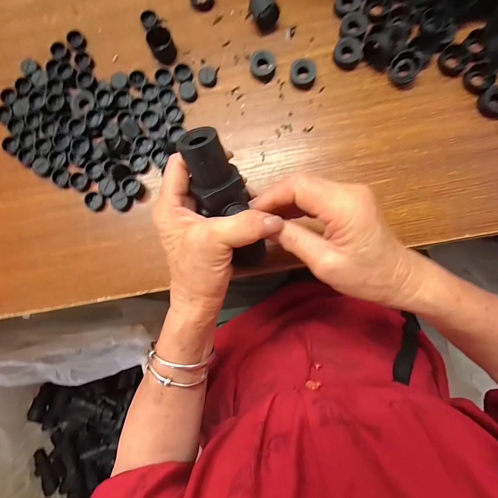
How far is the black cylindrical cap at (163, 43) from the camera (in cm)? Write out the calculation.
Edge pixels: (153, 26), (170, 65)
Physical size ≈ 4.9 cm
Size in the image = √((170 - 153)² + (65 - 26)²) = 43 px
Focal length ≈ 280 px
Distance from the camera = focal length × physical size / size in the image = 280 × 4.9 / 43 = 31.9 cm
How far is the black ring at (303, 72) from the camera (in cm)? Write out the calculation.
Edge pixels: (303, 58), (303, 90)
Physical size ≈ 3.6 cm
Size in the image = 90 - 58 = 32 px
Distance from the camera = focal length × physical size / size in the image = 280 × 3.6 / 32 = 31.5 cm
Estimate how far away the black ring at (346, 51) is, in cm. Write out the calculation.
Edge pixels: (347, 36), (347, 70)
Physical size ≈ 3.8 cm
Size in the image = 70 - 36 = 34 px
Distance from the camera = focal length × physical size / size in the image = 280 × 3.8 / 34 = 31.3 cm
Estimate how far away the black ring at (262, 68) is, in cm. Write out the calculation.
Edge pixels: (263, 50), (263, 83)
Physical size ≈ 3.8 cm
Size in the image = 83 - 50 = 33 px
Distance from the camera = focal length × physical size / size in the image = 280 × 3.8 / 33 = 32.2 cm
